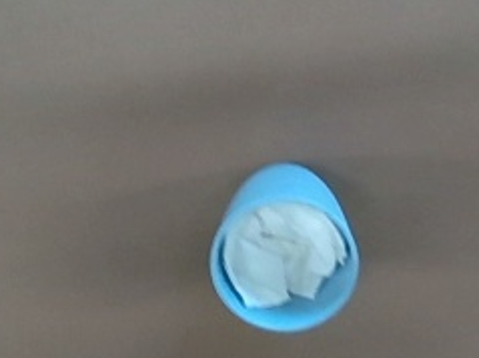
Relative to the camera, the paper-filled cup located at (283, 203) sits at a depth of 431mm.
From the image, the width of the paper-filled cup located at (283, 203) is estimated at 86mm.
